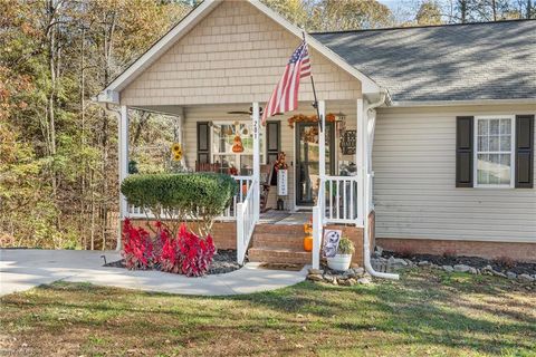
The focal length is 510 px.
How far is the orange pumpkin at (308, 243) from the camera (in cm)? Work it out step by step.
Endpoints: (307, 235), (307, 251)
Actual span ~ 27.7 cm
Span in the image = 251 - 235 = 16 px
Depth = focal length * actual span / span in the image = 510 * 27.7 / 16 = 882.9 cm
